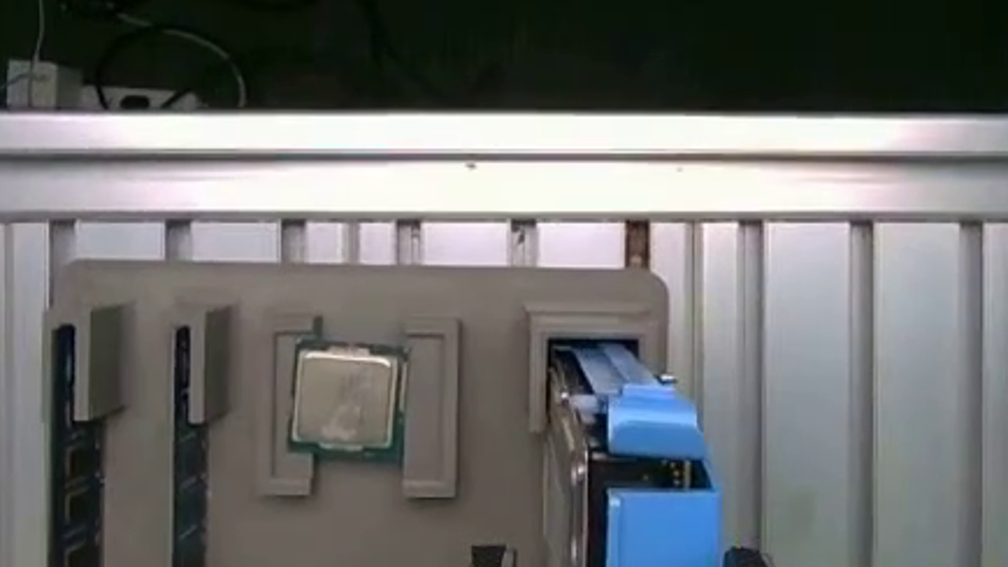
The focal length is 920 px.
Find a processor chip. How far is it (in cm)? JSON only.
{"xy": [349, 386], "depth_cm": 29.8}
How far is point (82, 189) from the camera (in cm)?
31.6
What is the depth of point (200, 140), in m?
0.32
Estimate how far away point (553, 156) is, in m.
0.32
